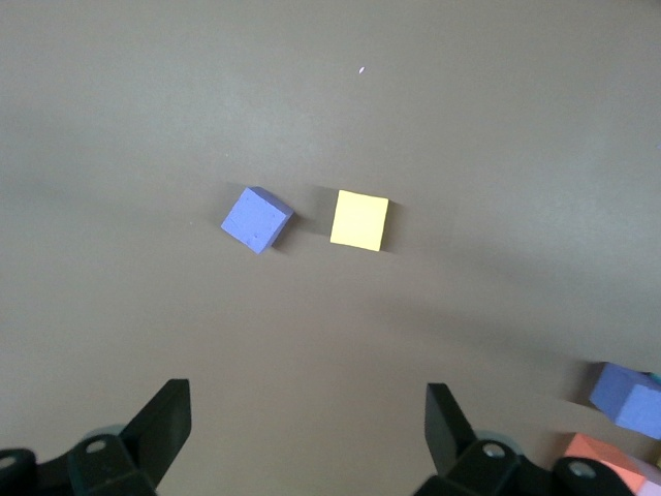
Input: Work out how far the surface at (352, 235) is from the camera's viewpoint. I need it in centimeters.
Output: Its depth is about 48.3 centimeters.
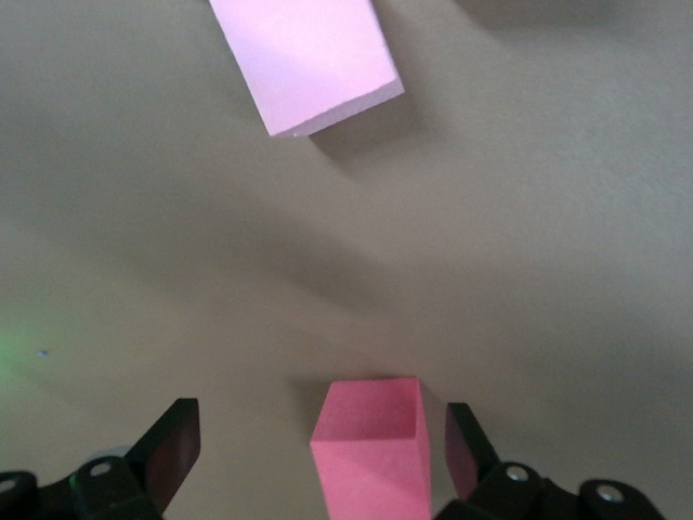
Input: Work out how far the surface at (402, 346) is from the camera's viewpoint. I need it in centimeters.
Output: Its depth is about 26.7 centimeters.
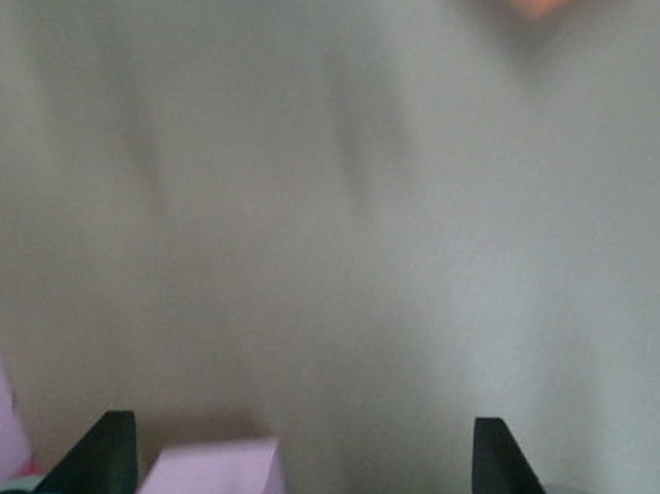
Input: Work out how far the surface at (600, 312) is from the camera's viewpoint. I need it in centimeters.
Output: Its depth is about 27.5 centimeters.
